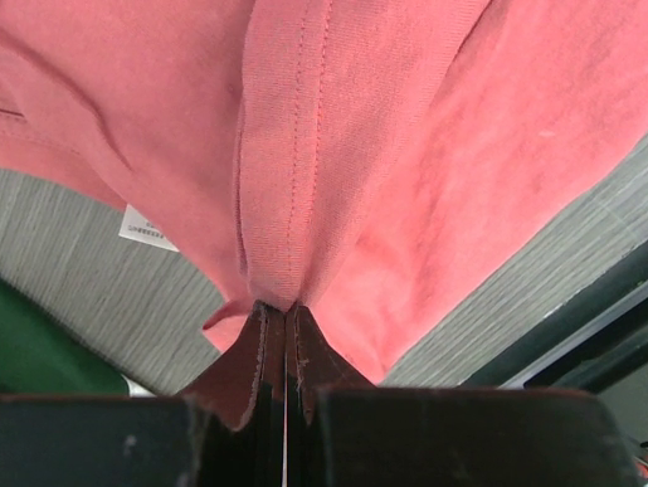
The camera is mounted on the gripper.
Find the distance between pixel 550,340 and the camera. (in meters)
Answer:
Approximately 0.262 meters.
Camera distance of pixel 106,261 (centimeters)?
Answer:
The depth is 21.6 centimeters.
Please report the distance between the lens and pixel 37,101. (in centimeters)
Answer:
16.2 centimeters or so.
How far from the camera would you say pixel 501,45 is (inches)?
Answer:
Around 6.5 inches.
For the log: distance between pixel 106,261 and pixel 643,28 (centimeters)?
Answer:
22.0 centimeters or so.
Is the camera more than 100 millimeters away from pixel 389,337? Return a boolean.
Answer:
true
